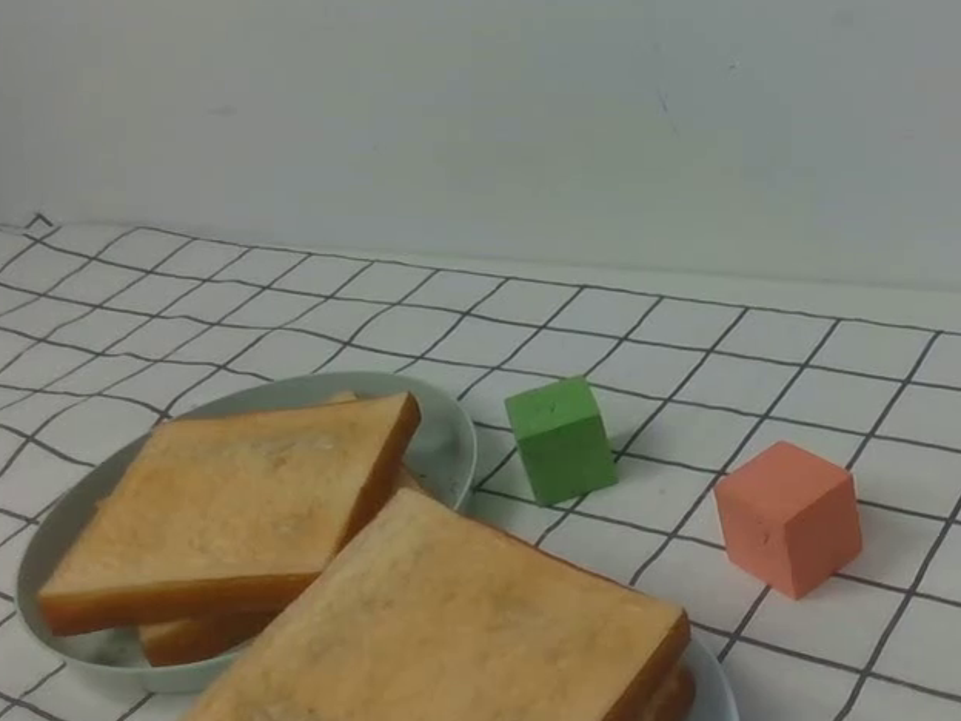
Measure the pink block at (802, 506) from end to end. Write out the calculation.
Real span ≈ 5.5 cm
Edges: (731, 561), (848, 472)
Span in the image = √((848 - 731)² + (561 - 472)²) = 147 px
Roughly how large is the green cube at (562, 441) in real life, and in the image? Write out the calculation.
Real span ≈ 4.6 cm
Edges: (545, 386), (579, 495)
Span in the image = √((579 - 545)² + (495 - 386)²) = 114 px
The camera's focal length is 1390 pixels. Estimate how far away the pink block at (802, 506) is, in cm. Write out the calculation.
Distance from the camera = focal length · real span / span in the image = 1390 · 5.5 / 147 = 52.0 cm
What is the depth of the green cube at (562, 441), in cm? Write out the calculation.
Distance from the camera = focal length · real span / span in the image = 1390 · 4.6 / 114 = 56.1 cm
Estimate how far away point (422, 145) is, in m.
0.746
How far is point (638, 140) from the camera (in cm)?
68.1
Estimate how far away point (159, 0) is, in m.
0.776
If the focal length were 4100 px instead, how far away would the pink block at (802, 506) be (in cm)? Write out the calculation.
Distance from the camera = focal length · real span / span in the image = 4100 · 5.5 / 147 = 153.4 cm
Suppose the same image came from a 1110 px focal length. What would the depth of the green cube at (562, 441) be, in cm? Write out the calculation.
Distance from the camera = focal length · real span / span in the image = 1110 · 4.6 / 114 = 44.8 cm
